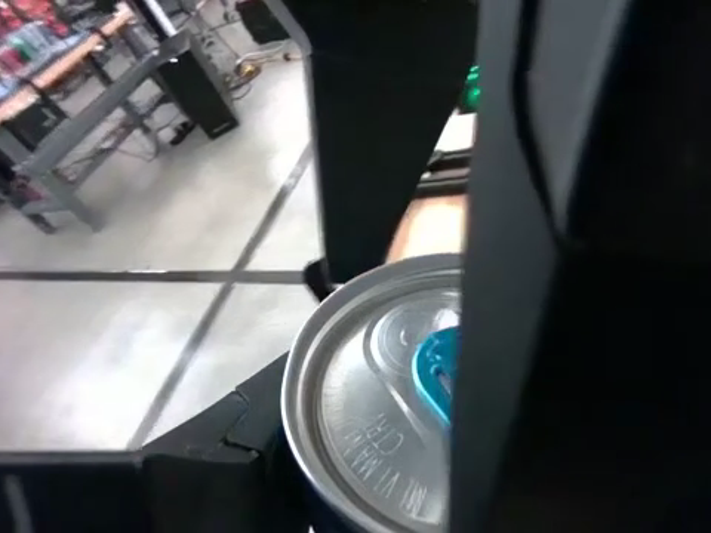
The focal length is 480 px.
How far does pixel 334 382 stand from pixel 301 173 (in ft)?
8.921

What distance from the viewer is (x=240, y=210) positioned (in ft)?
8.894

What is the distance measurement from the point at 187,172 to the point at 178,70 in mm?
664

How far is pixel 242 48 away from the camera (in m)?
4.598

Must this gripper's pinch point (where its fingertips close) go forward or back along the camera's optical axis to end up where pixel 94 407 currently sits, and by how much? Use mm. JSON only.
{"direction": "forward", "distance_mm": 1946}

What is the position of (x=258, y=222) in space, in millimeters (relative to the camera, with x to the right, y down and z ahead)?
(-504, -228, 2544)

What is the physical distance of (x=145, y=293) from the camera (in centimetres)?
251.0

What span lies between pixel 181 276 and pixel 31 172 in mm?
1328

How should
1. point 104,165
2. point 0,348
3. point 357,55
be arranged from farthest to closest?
point 104,165 > point 0,348 > point 357,55

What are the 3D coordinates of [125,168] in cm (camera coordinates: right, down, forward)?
(-179.5, -77.0, 384.1)

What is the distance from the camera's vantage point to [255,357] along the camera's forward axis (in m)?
1.868

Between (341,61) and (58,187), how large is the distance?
140.35 inches

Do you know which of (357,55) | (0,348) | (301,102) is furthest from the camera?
(301,102)

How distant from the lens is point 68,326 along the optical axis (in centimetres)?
259.5

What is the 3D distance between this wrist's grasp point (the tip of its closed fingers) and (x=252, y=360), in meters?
1.833

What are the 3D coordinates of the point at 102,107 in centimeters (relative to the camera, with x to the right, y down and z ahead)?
(-170.3, -107.7, 332.6)

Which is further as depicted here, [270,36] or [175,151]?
[270,36]

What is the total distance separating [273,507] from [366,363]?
1.02 inches

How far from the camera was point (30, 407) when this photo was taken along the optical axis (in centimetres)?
223.8

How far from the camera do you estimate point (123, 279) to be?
270.9 centimetres

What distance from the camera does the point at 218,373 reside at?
1888 mm

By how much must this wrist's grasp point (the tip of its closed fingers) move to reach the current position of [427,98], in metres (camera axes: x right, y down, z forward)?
(0.002, -0.064, 0.015)

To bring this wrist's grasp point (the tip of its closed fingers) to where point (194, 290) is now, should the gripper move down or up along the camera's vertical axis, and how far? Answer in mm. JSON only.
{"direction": "down", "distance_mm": 98}

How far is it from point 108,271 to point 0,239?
5.559 feet

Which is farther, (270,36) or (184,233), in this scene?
(270,36)

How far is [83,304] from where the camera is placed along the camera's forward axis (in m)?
2.691
